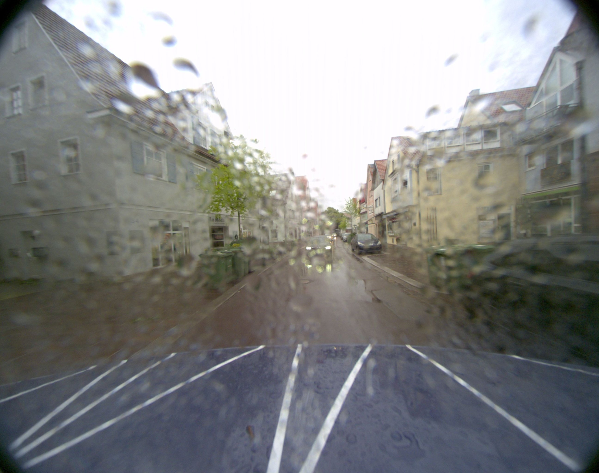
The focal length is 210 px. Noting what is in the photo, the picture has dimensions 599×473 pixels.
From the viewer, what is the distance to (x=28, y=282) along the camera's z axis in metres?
9.38

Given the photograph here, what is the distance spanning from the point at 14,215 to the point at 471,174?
24987mm

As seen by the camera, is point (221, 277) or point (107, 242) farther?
point (107, 242)

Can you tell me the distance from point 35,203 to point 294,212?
27503 millimetres

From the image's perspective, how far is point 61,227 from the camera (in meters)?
8.49

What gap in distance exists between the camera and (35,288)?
7.97 m

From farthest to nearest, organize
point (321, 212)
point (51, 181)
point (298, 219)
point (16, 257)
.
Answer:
point (321, 212) → point (298, 219) → point (16, 257) → point (51, 181)

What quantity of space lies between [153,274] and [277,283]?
18.8 ft

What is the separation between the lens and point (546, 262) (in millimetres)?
2263

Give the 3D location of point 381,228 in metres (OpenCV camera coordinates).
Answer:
(11.92, -1.56, 30.94)

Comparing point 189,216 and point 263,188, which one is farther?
point 189,216

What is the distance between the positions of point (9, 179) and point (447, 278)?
55.5 ft

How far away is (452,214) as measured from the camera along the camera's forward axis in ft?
48.5

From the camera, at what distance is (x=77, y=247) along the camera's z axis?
8301 mm

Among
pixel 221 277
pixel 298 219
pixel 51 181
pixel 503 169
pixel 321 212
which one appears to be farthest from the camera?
pixel 321 212

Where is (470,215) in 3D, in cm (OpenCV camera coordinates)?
(1177, -162, 1459)

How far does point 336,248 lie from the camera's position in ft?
74.8

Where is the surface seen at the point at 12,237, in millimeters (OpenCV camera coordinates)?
(-12835, -69, 9366)

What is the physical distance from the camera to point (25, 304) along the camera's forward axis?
575 centimetres

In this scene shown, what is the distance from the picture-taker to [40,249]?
8.90 m

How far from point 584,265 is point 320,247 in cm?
1287

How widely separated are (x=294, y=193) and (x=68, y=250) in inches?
1131

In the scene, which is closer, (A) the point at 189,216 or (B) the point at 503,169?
(A) the point at 189,216
